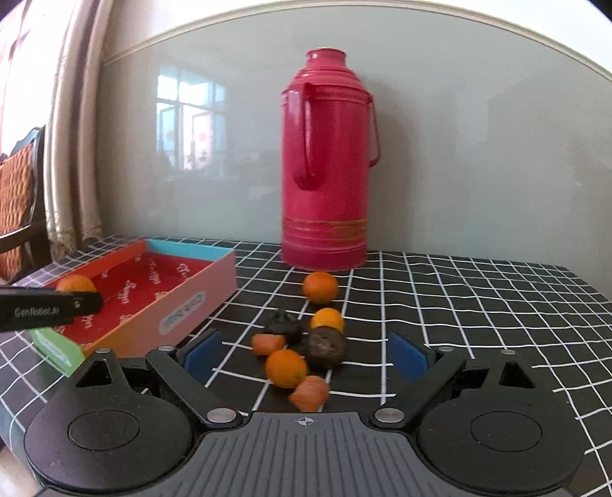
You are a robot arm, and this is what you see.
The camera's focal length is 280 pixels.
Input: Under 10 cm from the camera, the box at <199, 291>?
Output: No
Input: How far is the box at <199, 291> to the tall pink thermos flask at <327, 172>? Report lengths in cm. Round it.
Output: 24 cm
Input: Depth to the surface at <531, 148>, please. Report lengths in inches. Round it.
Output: 16 in
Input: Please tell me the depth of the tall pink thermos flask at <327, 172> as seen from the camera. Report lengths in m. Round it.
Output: 0.40 m
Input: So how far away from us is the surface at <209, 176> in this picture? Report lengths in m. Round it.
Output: 0.60 m
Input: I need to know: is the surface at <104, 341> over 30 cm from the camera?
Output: No
